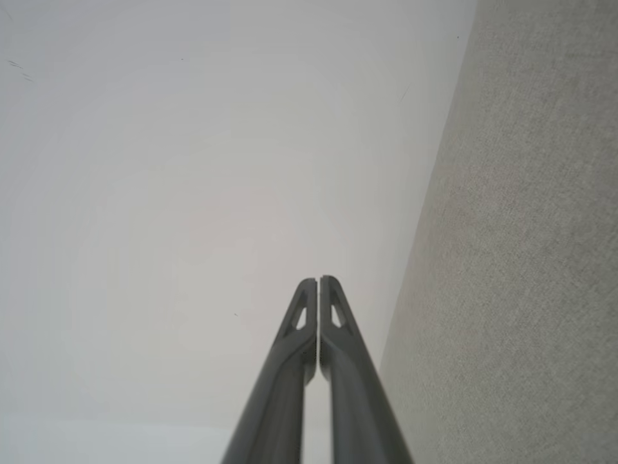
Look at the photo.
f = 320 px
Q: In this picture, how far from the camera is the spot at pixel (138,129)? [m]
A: That's 0.545 meters.
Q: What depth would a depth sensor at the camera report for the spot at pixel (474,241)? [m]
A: Maybe 0.266 meters.
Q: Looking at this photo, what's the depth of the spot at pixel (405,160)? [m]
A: That's 0.591 meters.
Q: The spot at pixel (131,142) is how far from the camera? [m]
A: About 0.554 meters.
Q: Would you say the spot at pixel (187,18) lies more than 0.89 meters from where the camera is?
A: no
